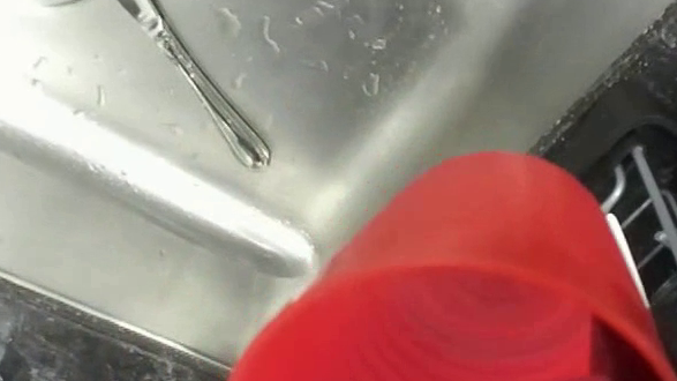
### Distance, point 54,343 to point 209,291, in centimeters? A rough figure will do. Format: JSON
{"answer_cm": 10}

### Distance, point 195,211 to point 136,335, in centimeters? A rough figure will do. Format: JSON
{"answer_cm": 11}

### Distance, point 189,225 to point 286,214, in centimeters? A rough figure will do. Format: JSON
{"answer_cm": 7}

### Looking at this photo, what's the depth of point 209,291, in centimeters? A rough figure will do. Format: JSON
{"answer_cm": 59}

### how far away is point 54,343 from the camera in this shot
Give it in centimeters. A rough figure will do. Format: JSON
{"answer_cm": 53}

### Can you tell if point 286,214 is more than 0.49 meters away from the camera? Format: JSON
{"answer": true}

